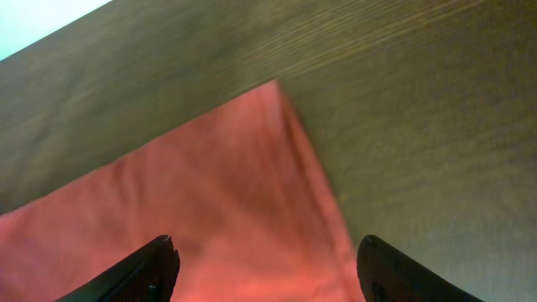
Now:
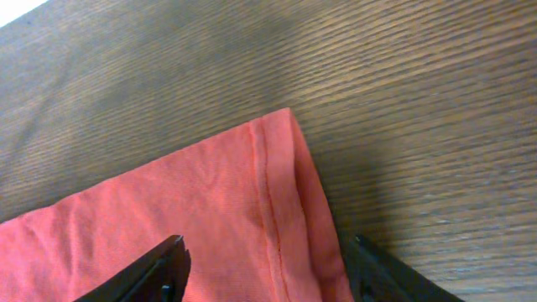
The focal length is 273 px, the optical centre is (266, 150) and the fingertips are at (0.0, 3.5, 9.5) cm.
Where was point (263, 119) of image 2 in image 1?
[258, 89]
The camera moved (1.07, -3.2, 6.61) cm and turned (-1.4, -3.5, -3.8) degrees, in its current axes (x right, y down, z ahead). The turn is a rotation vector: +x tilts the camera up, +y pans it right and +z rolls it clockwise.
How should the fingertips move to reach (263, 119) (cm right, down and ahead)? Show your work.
Match in image 1: (258, 89)
Lens distortion: small
Corrected for the turn = (258, 89) rotated by (1.4, 3.5, 3.8) degrees = (279, 82)
Disparity in y = 82 − 119 = -37 px
Pixels from centre = 82 − 150 = -68 px
Depth = (focal length × move down − pixels from centre × move ahead) / disparity = (273 × (-3.2) − (-68) × 6.61) / (-37) = (-873.6 − (-449.48)) / (-37) = -424.12 / (-37) = 11.5 cm
Right of the camera = (x − centre x) × depth / focal length = (263 − 266) × 11.5 / 273 = -0.1 cm
Down from the camera = (y − centre y) × depth / focal length = (119 − 150) × 11.5 / 273 = -1.3 cm
From the fingertips = (right, down, depth) − fingertips = (-0.1, -1.3, 11.5) − (0.0, 3.5, 9.5) = (-0.1, -4.8, 2.0) cm
Would closing now pinch that exact spot? no
